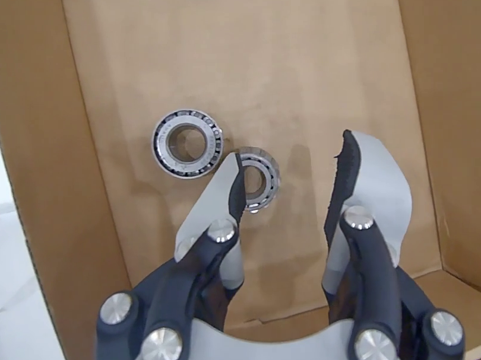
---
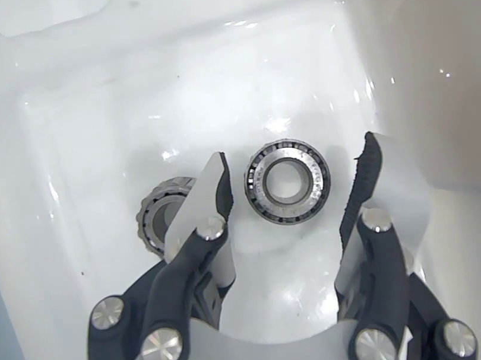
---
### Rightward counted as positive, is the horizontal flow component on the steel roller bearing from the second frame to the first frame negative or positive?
negative

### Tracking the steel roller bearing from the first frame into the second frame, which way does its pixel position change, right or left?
right

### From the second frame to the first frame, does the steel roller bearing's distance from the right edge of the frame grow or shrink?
grow

